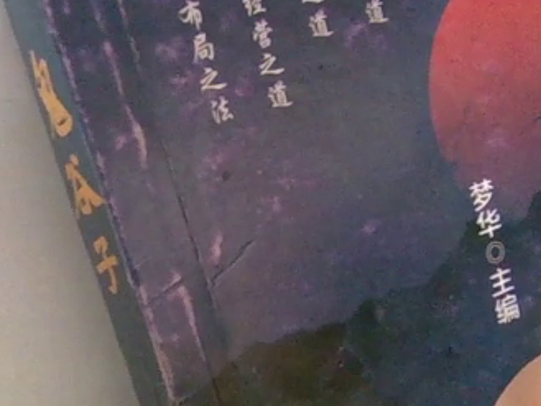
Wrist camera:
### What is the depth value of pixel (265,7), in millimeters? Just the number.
76

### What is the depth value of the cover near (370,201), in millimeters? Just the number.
84

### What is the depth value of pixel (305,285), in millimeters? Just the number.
80

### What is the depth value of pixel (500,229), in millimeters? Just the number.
94

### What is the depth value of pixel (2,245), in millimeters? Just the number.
74

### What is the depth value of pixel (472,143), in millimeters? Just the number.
91

